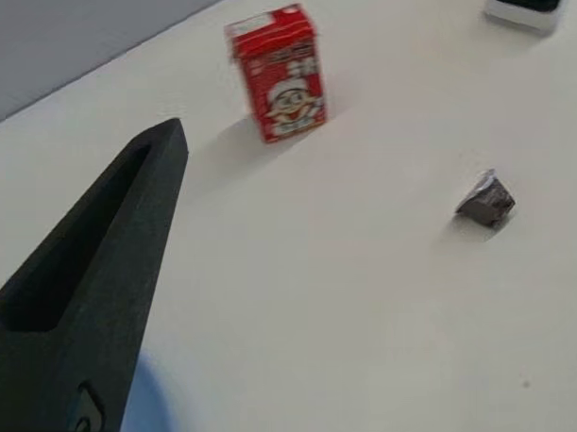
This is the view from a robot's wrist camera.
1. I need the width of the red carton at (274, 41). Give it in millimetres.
about 49 mm
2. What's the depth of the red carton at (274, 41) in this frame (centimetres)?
about 36.8 cm
